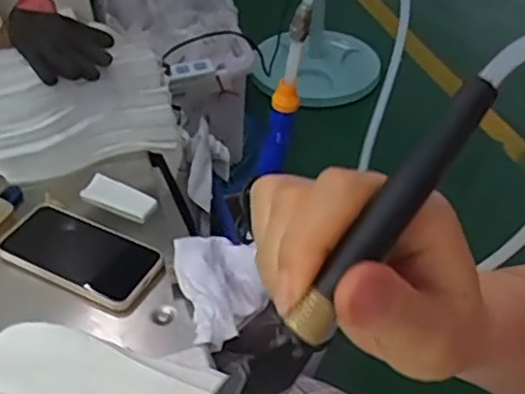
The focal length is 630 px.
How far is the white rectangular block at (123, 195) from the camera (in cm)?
70.5
